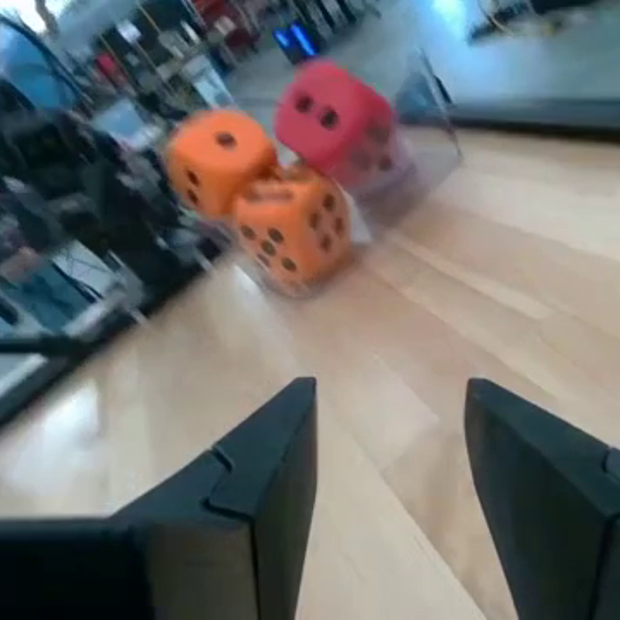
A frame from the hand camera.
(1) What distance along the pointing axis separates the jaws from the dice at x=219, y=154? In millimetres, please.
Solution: about 425 mm
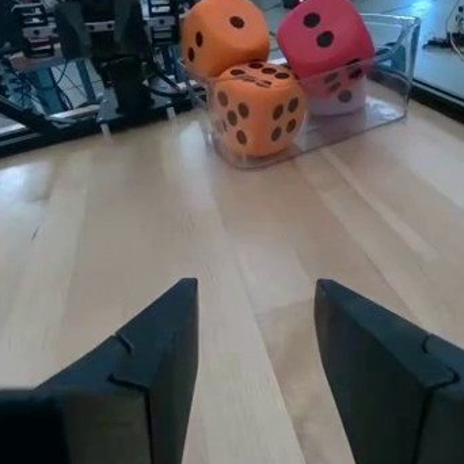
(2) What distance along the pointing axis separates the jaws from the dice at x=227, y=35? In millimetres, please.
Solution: about 423 mm
